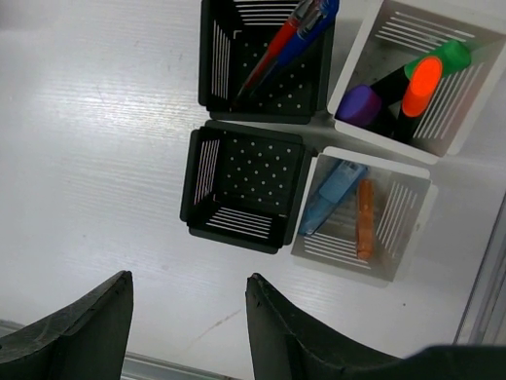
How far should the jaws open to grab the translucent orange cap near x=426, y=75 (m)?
0.017
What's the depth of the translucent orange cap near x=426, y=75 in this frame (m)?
0.233
